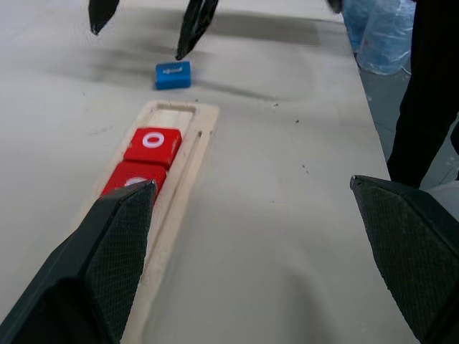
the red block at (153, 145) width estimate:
3 cm
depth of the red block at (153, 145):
19 cm
